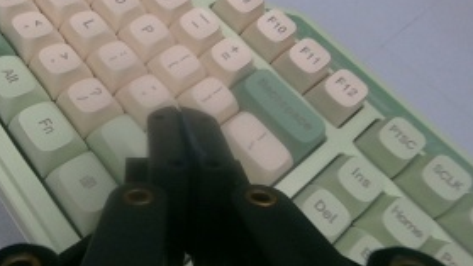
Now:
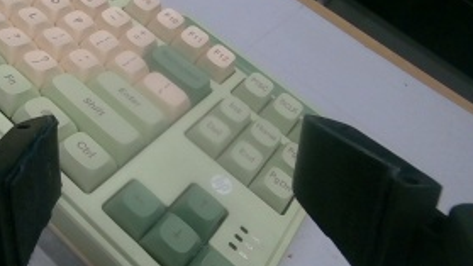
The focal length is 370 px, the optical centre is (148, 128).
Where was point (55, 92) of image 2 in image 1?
[103, 145]
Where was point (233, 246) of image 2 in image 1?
out of view
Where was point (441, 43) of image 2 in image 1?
out of view
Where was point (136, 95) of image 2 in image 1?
hidden
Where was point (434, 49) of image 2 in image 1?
out of view
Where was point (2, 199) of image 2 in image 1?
on the gripper
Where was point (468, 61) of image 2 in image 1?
out of view
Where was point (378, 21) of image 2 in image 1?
out of view
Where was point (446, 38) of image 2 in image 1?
out of view
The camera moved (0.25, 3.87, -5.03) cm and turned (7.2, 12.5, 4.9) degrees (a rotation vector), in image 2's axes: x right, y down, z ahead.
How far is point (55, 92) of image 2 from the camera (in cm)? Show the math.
Same point in image 1: (103, 145)
Lens distortion: small
With the camera's turn undone = (103, 145) rotated by (-7.2, -12.5, -4.9) degrees = (20, 202)
Parallax in y = 202 - 92 = 110 px
Pixels from centre = 202 - 128 = 74 px
Depth = (focal length * move down - pixels from centre * move ahead) / parallax = (370 * 3.87 - 74 * (-5.03)) / 110 = (1431.9 - (-372.22)) / 110 = 1804.12 / 110 = 16.4 cm
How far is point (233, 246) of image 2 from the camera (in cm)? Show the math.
Same point in image 1: out of view, so can't triangulate
Depth: about 14.7 cm
